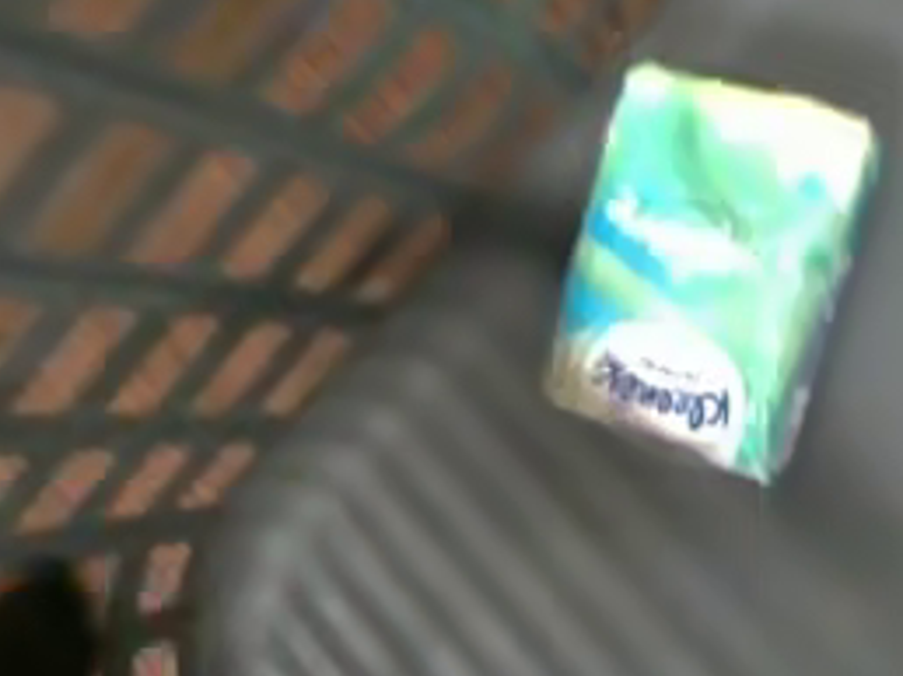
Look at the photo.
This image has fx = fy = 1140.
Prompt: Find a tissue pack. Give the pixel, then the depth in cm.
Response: <719, 271>, 22.9 cm

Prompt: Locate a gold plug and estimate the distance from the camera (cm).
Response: not visible

